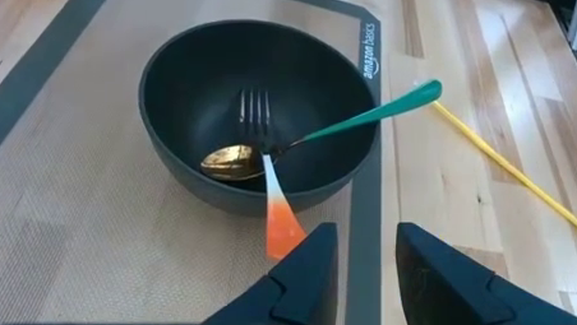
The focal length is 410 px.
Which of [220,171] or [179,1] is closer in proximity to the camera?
[220,171]

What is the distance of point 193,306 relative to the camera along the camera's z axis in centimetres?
25.9

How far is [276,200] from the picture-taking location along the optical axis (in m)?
0.210

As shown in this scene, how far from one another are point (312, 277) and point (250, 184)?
0.745 ft

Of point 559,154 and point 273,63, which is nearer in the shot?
point 273,63

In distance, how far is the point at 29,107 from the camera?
1.065ft

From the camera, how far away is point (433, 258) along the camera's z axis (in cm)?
7.9

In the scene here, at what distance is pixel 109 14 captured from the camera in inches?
15.69

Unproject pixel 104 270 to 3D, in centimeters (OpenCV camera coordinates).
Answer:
(-11.2, 6.7, 26.3)

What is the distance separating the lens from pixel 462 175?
0.362 m

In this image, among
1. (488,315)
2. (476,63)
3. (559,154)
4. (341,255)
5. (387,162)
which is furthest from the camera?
(476,63)

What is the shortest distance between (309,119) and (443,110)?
158 millimetres

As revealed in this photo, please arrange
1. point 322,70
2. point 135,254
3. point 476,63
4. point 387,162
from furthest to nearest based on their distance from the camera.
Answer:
point 476,63, point 387,162, point 322,70, point 135,254

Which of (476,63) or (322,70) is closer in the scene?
(322,70)

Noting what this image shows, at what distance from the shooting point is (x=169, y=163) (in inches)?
9.37

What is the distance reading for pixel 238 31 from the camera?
0.311m

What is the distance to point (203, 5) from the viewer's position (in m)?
0.432

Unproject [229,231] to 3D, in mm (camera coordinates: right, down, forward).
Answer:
(-41, 48, 293)

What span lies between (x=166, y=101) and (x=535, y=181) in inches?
13.24

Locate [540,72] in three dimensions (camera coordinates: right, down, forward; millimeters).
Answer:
(317, -115, 490)

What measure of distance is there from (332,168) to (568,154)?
0.292m

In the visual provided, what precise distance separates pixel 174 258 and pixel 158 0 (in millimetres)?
272

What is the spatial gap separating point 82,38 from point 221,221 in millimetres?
210
